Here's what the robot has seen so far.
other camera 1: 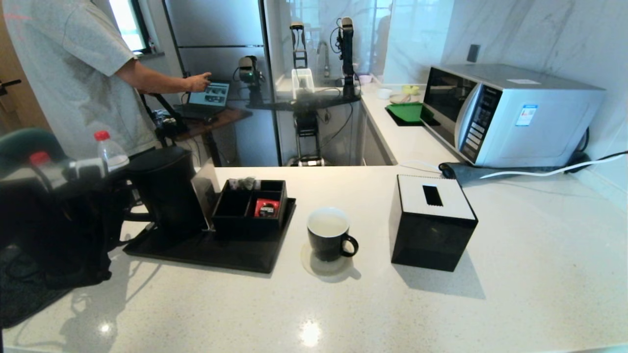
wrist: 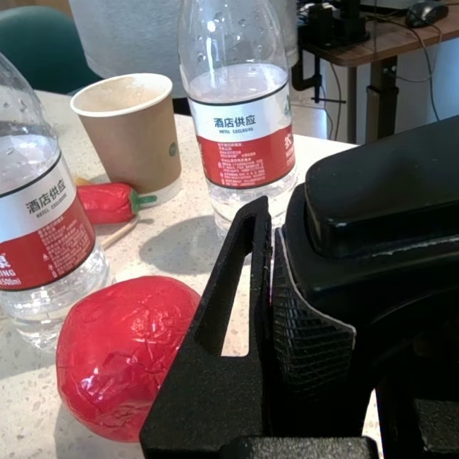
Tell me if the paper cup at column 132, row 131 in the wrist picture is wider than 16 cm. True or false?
false
